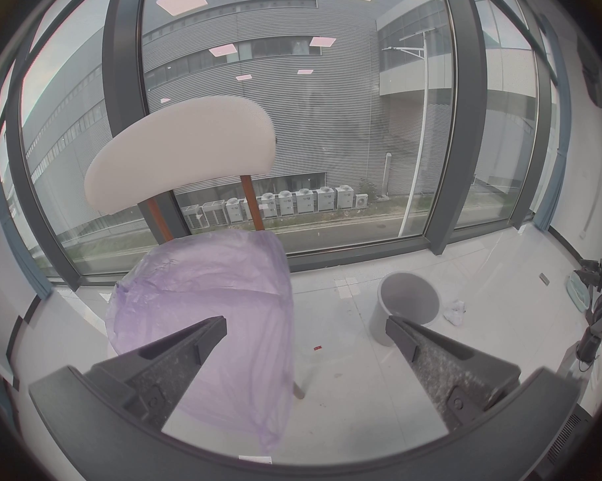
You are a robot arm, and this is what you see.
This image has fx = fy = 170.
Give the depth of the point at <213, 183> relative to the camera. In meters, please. 0.651
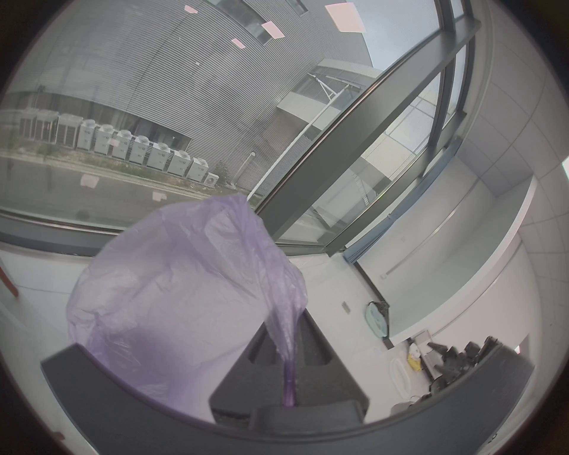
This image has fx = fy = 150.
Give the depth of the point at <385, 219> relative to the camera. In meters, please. 2.202
